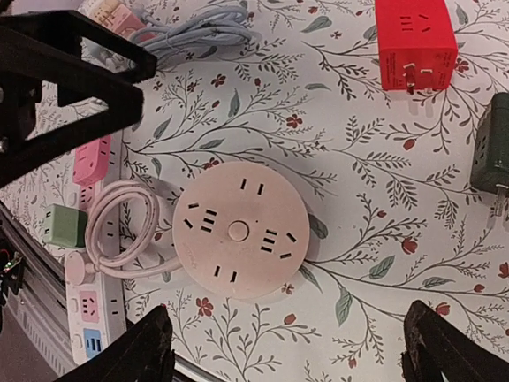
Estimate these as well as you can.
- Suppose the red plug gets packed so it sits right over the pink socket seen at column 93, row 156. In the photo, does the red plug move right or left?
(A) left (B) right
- (A)
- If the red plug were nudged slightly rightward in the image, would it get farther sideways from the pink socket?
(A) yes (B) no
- (A)
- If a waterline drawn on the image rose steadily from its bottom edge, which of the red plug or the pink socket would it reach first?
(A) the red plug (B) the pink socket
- (B)
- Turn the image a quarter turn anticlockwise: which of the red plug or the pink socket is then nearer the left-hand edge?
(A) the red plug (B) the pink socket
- (A)
